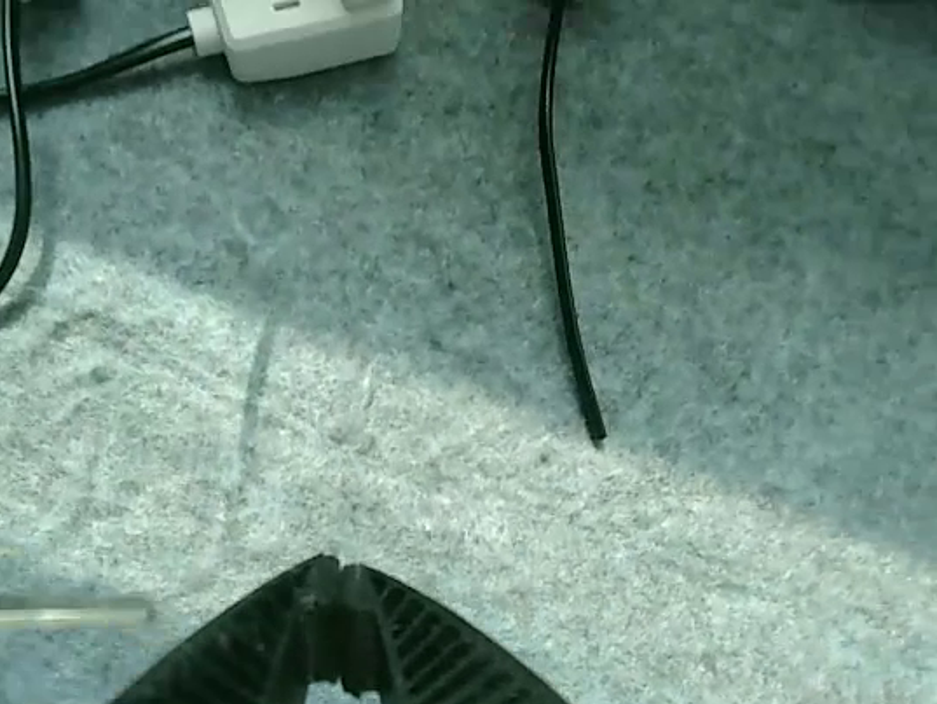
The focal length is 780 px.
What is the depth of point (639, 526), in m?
0.22
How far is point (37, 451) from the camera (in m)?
0.20
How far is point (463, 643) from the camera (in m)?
0.10
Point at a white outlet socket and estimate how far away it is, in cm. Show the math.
Pixel: (294, 30)
Edge pixels: (194, 41), (398, 41)
Apparent size = 398 - 194 = 204 px
True size ~ 5.5 cm
Depth = focal length * true size / apparent size = 780 * 5.5 / 204 = 21.0 cm
